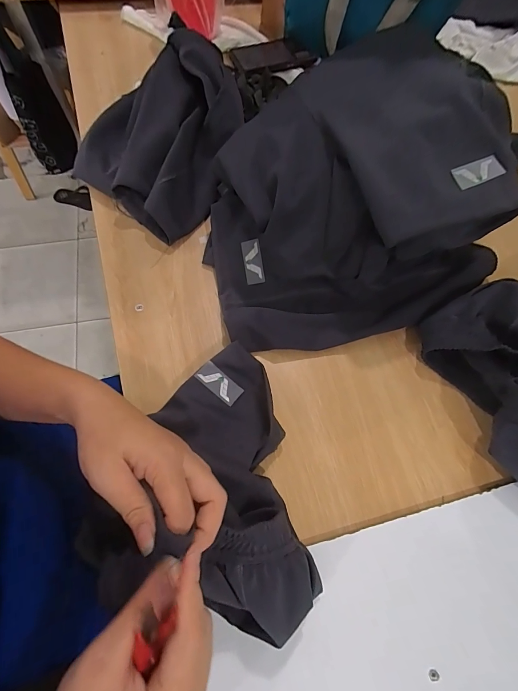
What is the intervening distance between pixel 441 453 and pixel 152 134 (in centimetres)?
58.5

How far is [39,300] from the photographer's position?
4.408ft

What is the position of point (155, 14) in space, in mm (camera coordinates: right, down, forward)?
(-209, -665, 723)

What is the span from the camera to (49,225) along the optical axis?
5.195 ft

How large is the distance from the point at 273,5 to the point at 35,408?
34.38 inches

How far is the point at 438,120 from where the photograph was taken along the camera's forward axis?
1.242 ft

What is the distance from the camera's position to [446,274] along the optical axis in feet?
1.505

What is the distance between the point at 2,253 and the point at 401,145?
64.42 inches

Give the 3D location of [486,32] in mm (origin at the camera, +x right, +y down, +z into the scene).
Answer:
(460, -628, 726)

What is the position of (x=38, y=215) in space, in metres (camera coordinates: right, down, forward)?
(-1.020, -0.593, 1.586)

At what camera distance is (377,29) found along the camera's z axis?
443 millimetres

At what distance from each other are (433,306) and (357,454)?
0.210 m

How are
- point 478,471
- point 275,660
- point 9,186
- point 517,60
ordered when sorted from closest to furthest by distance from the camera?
point 275,660, point 478,471, point 517,60, point 9,186

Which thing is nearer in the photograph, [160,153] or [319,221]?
[319,221]

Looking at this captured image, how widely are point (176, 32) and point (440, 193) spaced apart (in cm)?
49.4

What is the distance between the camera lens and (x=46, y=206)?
62.18 inches

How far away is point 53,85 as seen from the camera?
42.53 inches

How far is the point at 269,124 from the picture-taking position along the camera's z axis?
40.2 centimetres

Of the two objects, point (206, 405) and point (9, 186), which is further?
point (9, 186)

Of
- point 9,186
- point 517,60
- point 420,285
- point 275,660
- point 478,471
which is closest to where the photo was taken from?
point 275,660

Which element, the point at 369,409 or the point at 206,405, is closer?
the point at 206,405

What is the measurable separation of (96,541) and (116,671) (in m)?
0.168

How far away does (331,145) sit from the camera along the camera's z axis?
0.383 meters
